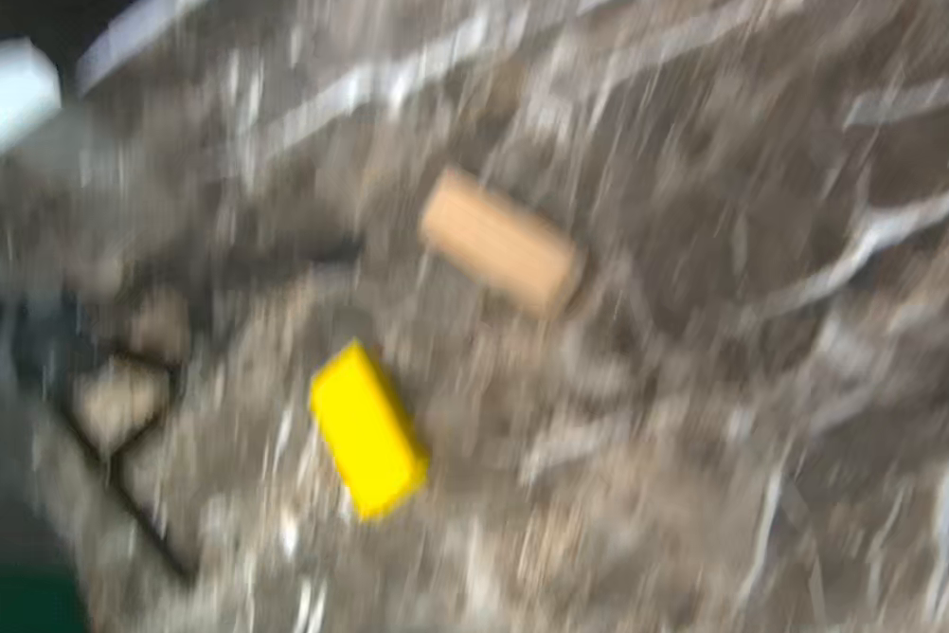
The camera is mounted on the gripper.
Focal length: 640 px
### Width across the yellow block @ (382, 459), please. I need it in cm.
3.5 centimeters

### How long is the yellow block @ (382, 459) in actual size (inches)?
2.6 inches

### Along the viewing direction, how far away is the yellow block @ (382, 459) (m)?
0.256 meters

